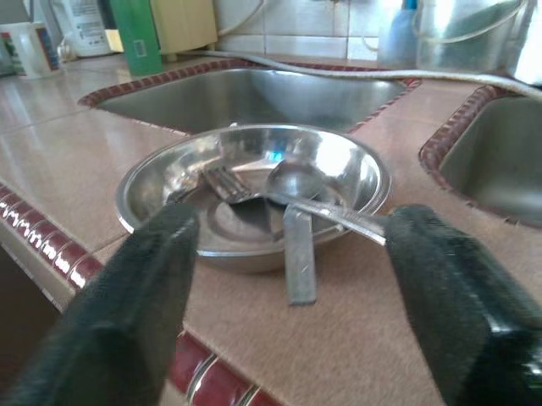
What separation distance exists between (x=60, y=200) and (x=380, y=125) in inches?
10.65

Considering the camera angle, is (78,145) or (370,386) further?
(78,145)

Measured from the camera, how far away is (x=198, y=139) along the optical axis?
0.233m

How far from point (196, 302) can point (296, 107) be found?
521mm

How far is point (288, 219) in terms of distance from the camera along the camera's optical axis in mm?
153

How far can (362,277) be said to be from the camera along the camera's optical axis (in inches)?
6.11

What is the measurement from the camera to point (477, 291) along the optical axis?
61mm

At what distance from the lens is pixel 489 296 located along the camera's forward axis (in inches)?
2.38

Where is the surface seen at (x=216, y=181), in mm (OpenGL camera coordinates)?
(-37, 12, -233)

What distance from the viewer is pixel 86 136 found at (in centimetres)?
34.9

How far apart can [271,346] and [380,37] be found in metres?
0.515

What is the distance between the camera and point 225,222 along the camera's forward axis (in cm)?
20.6

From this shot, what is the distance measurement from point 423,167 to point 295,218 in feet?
0.434

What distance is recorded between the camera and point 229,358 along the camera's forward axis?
126mm

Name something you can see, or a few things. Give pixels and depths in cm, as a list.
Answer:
- spoon handle (339, 215): 14.7 cm

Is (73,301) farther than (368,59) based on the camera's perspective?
No

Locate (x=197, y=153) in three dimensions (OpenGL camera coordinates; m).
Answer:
(-0.050, 0.031, -0.232)

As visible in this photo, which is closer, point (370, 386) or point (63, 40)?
point (370, 386)
